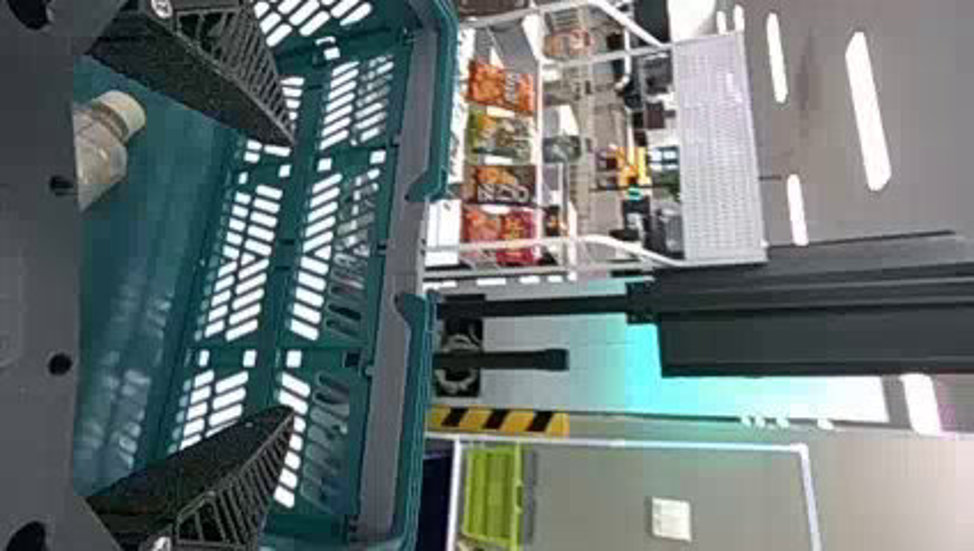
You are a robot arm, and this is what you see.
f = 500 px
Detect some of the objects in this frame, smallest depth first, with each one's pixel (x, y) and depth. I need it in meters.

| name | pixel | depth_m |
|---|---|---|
| teal plastic crate | [230, 276] | 0.445 |
| red snack bag | [478, 226] | 1.464 |
| red snack bag | [515, 226] | 1.494 |
| green snack bag | [485, 134] | 1.537 |
| red snack bag | [488, 83] | 1.568 |
| yellow-green plastic crate | [492, 513] | 1.698 |

